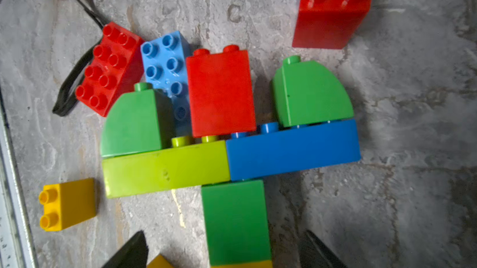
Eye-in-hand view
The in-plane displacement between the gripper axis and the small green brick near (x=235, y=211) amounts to 0.005 m to the right and 0.011 m up.
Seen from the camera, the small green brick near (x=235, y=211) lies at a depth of 0.099 m.
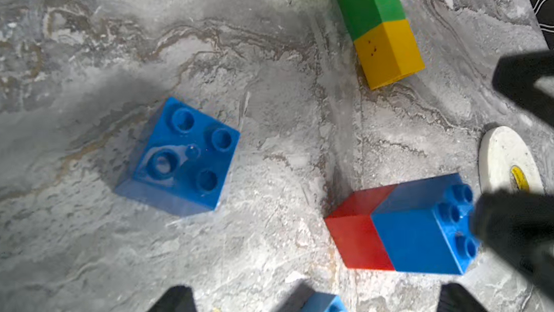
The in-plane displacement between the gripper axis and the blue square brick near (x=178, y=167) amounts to 0.051 m to the left and 0.014 m up.
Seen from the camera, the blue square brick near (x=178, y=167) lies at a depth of 0.126 m.
